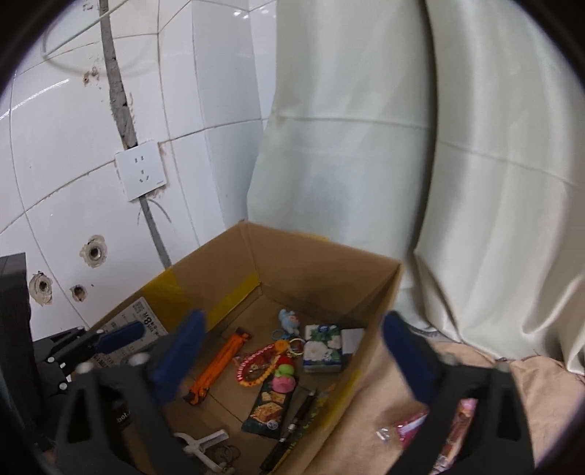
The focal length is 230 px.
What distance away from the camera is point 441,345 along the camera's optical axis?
10.96 inches

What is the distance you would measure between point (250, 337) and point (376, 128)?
32.8 cm

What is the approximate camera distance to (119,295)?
32.2cm

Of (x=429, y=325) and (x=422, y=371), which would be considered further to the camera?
(x=429, y=325)

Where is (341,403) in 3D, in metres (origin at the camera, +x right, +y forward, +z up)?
(0.032, 0.121, -0.101)

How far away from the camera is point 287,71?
0.173 metres

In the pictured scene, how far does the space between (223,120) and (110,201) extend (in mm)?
269

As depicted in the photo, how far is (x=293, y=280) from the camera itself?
1.094 feet

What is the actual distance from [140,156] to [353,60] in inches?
13.62

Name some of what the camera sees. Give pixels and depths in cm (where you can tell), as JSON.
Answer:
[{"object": "tissue pack", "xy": [324, 347], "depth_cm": 28.5}, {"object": "bead bracelet", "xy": [256, 369]}, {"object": "black pen", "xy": [293, 428], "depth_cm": 21.0}, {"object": "white curtain", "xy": [402, 164], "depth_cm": 20.2}, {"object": "open cardboard box", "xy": [322, 263], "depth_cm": 28.3}, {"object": "dark snack packet", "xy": [272, 411], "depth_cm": 22.5}]

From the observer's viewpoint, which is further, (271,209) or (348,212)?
(271,209)

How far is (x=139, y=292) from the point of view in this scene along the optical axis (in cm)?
22.0

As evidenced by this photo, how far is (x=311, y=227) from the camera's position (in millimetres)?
298

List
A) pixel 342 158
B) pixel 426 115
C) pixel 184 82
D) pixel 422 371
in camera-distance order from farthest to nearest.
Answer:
pixel 184 82, pixel 342 158, pixel 426 115, pixel 422 371

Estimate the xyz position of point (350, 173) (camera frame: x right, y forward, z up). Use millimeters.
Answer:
(63, 228, 82)

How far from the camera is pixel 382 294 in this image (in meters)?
0.252

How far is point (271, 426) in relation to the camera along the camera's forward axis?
209 millimetres

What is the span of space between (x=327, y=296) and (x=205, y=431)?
10.19 inches
